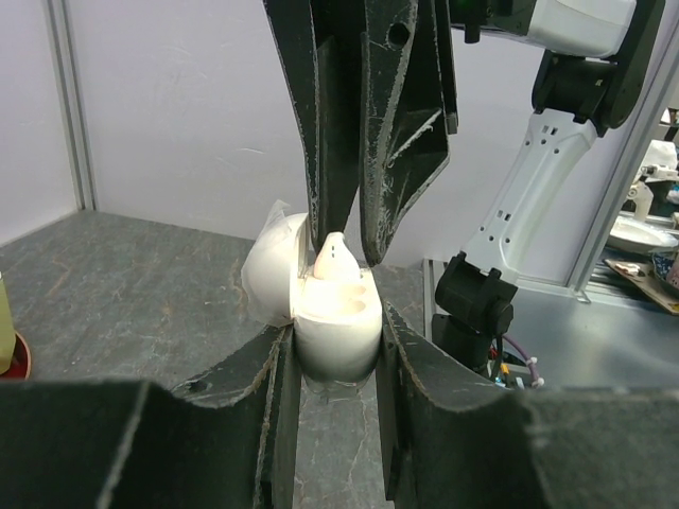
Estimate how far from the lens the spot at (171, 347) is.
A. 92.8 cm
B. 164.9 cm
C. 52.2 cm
C

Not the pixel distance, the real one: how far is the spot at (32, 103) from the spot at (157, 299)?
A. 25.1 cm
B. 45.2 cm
B

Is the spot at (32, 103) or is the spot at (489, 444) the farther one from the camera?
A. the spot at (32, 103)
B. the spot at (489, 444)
A

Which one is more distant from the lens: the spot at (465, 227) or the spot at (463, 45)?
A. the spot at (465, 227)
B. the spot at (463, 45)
A

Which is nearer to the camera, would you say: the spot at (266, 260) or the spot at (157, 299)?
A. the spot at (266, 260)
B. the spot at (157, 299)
A

